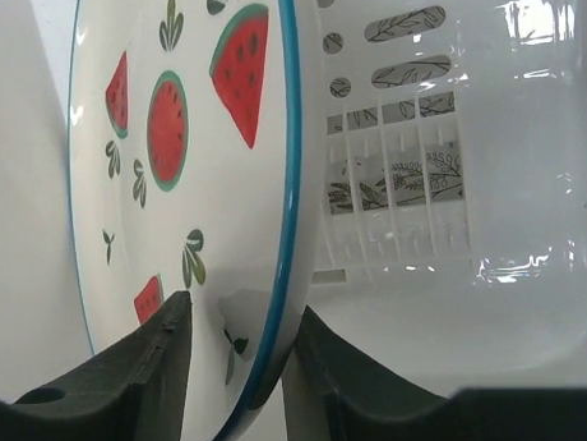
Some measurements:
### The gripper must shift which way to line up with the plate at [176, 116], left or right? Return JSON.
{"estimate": "left"}

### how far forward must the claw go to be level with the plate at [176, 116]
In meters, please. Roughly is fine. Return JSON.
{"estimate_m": 0.05}

